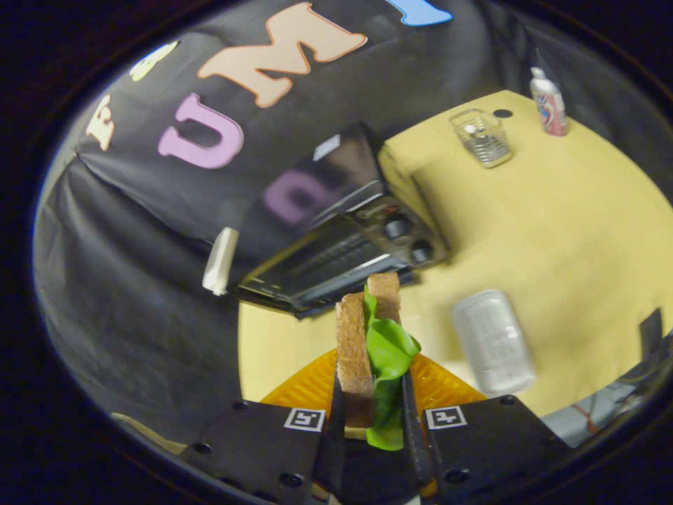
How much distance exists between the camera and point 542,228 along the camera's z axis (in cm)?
24.0

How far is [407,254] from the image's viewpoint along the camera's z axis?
0.962 ft

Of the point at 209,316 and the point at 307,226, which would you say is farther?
the point at 209,316

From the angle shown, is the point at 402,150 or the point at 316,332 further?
the point at 402,150

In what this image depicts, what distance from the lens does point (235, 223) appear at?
0.928 m

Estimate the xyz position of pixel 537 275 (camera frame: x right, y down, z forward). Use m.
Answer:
(0.271, 0.034, 0.223)

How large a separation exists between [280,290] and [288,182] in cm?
23.0

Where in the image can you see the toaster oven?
[343, 245]

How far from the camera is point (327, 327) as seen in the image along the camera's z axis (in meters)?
0.449

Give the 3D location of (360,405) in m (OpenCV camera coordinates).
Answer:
(0.008, 0.080, 0.083)

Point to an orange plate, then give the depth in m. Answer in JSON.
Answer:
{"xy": [439, 390], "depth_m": 0.075}

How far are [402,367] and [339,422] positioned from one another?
44mm

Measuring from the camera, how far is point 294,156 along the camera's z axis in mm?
684

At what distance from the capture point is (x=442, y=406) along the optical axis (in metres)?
0.063

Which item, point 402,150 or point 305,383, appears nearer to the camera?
point 305,383

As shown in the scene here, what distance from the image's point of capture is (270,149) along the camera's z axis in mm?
649

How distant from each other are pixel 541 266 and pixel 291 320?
0.533 metres

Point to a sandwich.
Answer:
(371, 344)

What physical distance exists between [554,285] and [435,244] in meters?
0.187

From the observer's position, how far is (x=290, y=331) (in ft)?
1.720
